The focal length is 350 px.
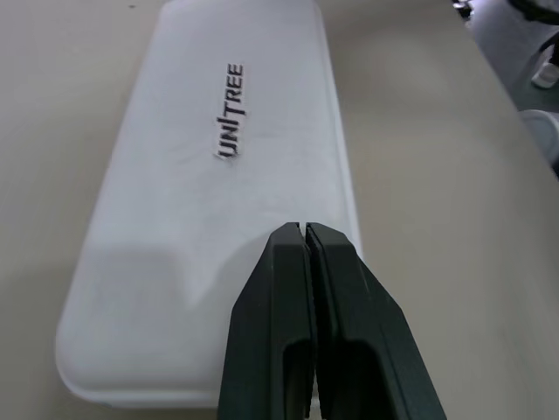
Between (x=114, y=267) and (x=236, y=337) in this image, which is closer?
(x=236, y=337)

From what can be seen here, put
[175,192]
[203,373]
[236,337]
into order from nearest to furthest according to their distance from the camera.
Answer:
[236,337]
[203,373]
[175,192]

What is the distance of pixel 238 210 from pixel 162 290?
1.25 inches

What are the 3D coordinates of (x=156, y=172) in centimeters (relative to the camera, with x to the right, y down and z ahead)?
(-3.9, -1.3, 11.1)

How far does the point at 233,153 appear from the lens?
0.116 metres

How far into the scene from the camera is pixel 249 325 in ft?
0.202

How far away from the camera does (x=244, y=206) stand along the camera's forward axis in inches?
4.17

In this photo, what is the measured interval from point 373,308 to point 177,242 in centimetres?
5.9

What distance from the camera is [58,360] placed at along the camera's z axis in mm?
84

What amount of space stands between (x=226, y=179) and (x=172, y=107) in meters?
0.038

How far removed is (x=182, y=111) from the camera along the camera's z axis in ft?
0.406

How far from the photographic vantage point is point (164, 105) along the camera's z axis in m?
0.126

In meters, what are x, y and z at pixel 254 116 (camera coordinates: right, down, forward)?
(-0.009, -0.034, 0.124)

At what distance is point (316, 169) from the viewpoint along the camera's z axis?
115 millimetres

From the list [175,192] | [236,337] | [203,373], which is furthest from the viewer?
[175,192]

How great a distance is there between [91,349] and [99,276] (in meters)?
0.019

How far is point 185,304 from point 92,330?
2.3cm

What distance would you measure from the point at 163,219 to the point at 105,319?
32mm

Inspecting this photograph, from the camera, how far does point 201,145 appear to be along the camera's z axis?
4.59 inches

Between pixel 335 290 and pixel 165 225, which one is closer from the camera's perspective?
pixel 335 290

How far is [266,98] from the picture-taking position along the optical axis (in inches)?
5.07

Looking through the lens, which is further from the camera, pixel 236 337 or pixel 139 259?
pixel 139 259

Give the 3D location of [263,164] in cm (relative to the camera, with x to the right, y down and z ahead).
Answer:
(-0.5, -1.5, 11.4)
